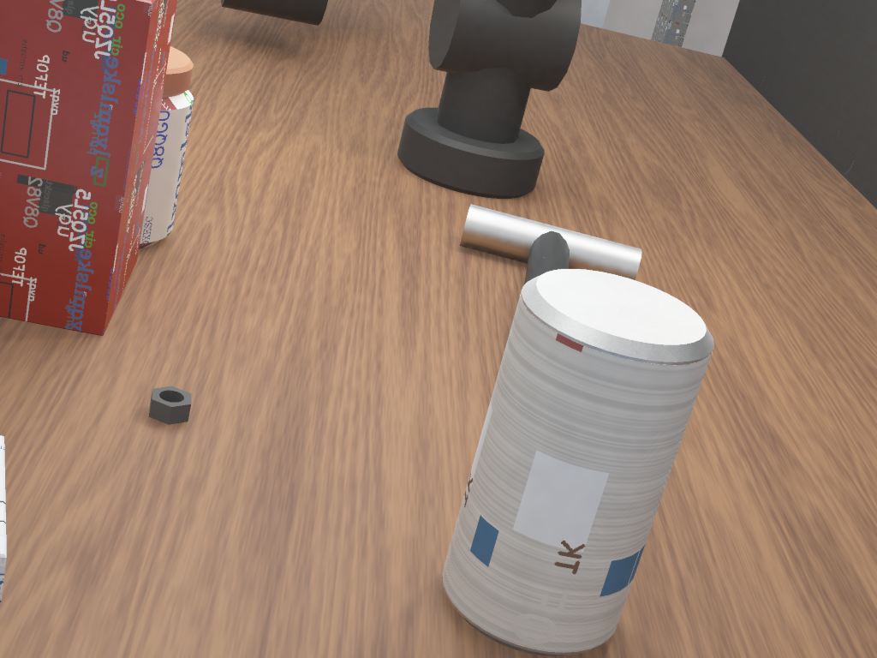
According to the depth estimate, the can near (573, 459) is 423 mm from the camera.
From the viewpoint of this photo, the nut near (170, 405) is 539 mm away.
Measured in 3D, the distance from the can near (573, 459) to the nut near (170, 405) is 192 mm.
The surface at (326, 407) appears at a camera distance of 589 mm.
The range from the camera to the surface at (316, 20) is 1162 mm.
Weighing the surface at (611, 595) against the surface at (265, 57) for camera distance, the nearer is the surface at (611, 595).
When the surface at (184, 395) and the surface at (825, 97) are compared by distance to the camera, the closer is the surface at (184, 395).
